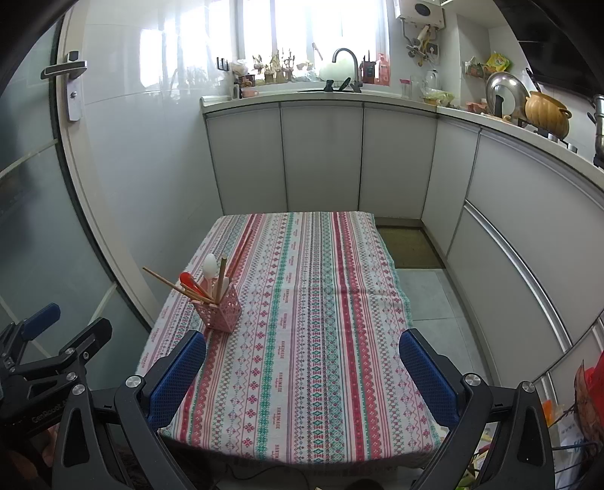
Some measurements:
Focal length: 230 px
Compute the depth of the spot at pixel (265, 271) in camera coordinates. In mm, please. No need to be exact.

639

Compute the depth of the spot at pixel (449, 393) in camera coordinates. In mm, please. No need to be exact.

63

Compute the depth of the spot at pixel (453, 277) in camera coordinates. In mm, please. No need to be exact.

923

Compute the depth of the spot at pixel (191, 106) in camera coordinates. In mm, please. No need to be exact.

821

